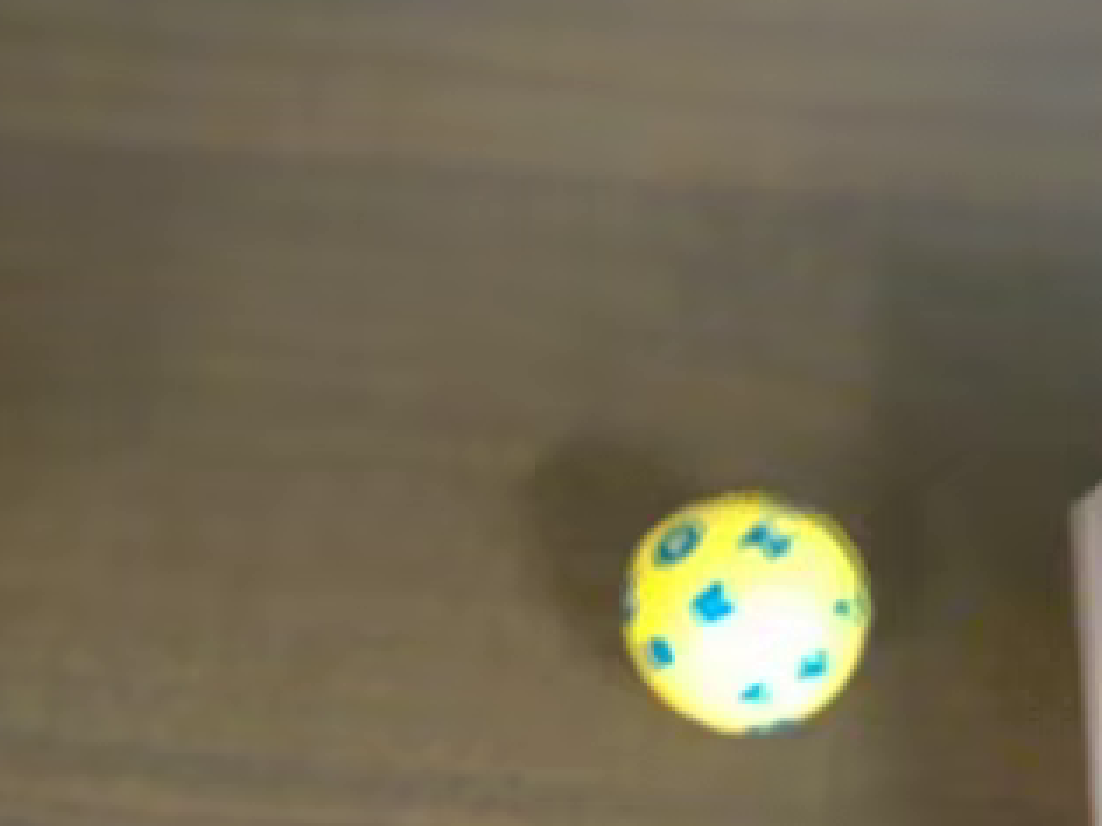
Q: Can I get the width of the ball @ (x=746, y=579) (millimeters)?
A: 65 mm
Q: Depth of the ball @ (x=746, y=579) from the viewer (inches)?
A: 11.7 in
